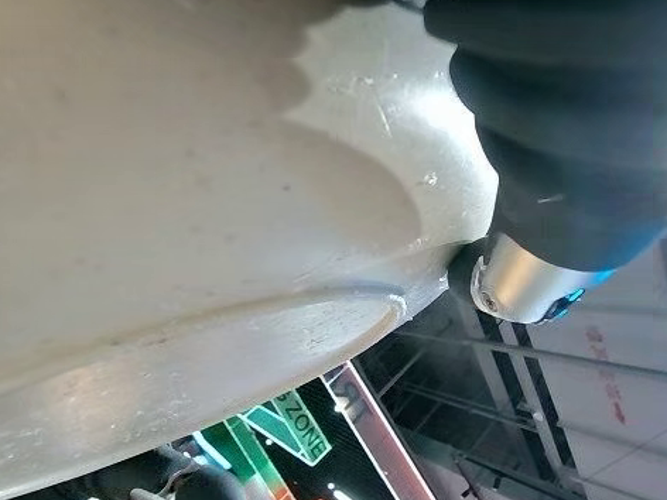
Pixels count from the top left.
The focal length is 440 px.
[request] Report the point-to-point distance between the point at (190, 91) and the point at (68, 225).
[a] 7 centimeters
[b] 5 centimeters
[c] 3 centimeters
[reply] [c] 3 centimeters
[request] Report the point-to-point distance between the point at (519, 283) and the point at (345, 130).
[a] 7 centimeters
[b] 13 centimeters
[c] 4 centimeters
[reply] [a] 7 centimeters
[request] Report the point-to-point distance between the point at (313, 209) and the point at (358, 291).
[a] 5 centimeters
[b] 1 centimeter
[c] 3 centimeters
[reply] [a] 5 centimeters
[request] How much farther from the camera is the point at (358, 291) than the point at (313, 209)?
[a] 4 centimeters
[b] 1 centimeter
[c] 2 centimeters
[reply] [a] 4 centimeters
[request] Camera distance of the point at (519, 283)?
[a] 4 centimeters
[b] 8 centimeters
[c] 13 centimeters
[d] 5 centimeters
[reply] [c] 13 centimeters
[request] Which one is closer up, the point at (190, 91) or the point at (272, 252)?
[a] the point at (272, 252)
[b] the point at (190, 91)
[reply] [b] the point at (190, 91)
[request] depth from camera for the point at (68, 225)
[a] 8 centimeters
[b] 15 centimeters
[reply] [a] 8 centimeters
